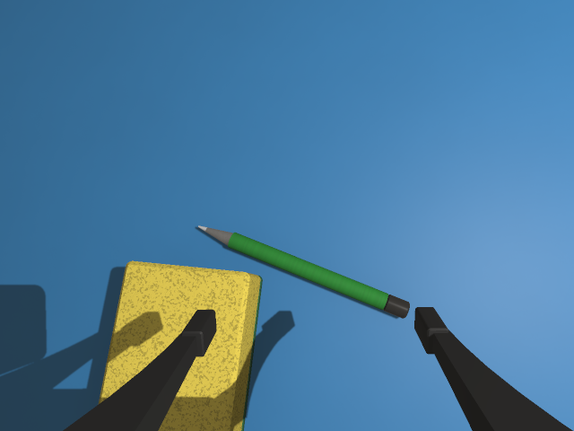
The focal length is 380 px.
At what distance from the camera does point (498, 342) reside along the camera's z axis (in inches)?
8.15

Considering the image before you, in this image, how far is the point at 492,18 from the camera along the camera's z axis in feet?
0.813

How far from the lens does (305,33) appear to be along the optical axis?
0.859 feet

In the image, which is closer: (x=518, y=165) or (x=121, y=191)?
(x=518, y=165)

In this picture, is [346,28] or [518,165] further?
[346,28]

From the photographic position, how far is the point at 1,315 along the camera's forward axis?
9.71 inches

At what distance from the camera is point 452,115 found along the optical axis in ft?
0.779

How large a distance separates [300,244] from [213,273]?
5.9 centimetres

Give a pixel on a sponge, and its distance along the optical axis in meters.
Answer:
(164, 316), 0.195 meters

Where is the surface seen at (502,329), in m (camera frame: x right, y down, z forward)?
(0.124, 0.066, 0.208)

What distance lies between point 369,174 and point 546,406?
164mm

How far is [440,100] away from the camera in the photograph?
0.240m

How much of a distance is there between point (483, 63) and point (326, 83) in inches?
4.16

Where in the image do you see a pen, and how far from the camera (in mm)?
(312, 272), 218 mm

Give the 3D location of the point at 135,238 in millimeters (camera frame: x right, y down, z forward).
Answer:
(-94, 14, 246)

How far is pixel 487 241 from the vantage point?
21.9 cm

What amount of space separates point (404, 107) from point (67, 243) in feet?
0.763

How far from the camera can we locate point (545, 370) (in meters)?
0.201
